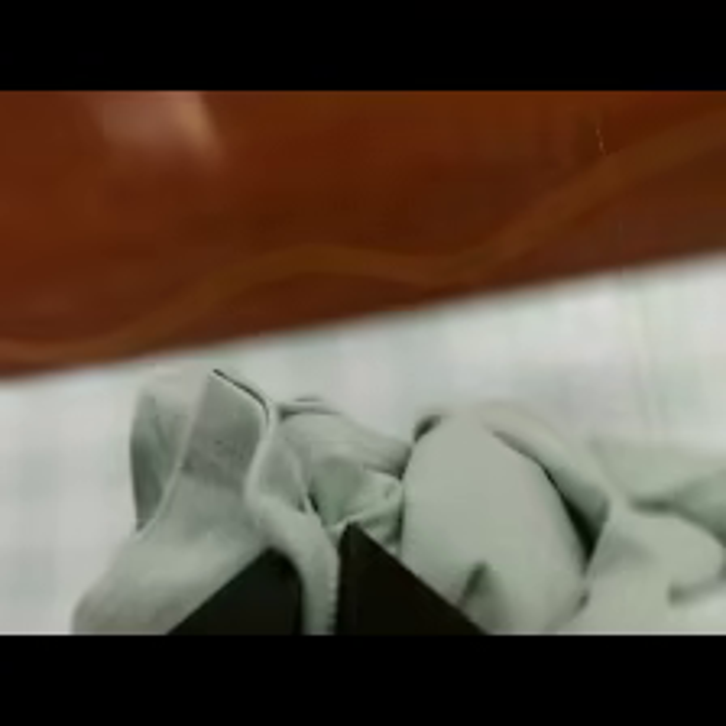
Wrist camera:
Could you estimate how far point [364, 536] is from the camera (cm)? 18.8 centimetres
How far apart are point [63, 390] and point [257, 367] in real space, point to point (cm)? 16.1 centimetres
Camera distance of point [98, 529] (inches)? 21.4 inches
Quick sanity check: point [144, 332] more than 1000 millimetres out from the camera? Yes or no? No
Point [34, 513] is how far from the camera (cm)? 56.0 centimetres
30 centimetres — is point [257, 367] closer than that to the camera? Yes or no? No
